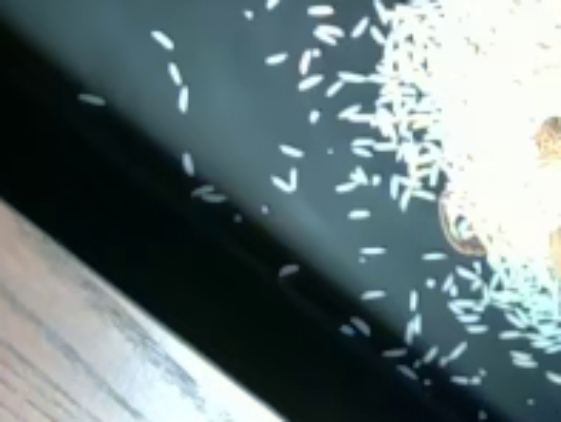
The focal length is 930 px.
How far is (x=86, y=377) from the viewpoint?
11.41 inches

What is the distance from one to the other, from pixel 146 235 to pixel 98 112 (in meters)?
0.037

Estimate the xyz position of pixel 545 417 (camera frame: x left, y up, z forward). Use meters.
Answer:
(-0.073, -0.058, 0.250)

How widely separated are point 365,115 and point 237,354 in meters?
0.069

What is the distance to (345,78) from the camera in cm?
24.5

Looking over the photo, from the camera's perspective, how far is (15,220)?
28.4 cm

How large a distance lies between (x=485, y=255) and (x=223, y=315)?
0.227 feet

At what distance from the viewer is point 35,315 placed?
28.9cm

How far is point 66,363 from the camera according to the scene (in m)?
0.290

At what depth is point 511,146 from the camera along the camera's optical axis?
232 millimetres

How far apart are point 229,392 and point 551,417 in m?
0.093

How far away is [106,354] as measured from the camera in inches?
11.27

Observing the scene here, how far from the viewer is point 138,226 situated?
25.7 cm

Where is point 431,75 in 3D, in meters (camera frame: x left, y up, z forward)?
(-0.039, 0.035, 0.236)

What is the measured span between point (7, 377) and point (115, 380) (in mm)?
32

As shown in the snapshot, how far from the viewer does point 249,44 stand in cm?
25.0

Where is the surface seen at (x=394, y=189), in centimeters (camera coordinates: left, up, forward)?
(-3.1, 0.6, 24.7)
